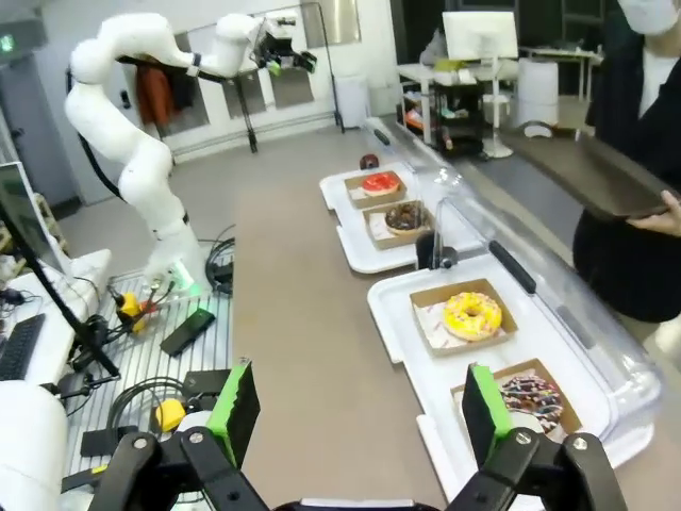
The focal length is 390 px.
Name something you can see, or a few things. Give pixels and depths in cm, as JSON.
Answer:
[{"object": "yellow donut", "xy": [470, 315], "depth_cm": 59.9}]

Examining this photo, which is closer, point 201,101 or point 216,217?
point 216,217

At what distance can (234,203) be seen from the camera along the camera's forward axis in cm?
293.6

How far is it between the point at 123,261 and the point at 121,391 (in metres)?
2.207

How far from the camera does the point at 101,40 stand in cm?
67.1

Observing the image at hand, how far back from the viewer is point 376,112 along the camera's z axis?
4.176 meters

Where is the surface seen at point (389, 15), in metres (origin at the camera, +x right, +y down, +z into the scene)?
(0.521, -2.677, 3.529)

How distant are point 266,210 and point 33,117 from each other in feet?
13.567

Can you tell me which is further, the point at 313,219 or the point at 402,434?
the point at 313,219

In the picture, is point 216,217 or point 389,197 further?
point 216,217

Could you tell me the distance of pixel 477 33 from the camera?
2.707 metres

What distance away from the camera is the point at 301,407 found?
538mm

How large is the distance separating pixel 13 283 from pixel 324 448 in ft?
4.714

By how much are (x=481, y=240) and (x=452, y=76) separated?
277.1 cm

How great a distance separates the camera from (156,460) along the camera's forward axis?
9.5 centimetres

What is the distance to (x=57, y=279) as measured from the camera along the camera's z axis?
103.2 cm

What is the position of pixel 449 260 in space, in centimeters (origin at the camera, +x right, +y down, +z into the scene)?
(19.2, -0.8, 66.9)

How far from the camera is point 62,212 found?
3772 mm
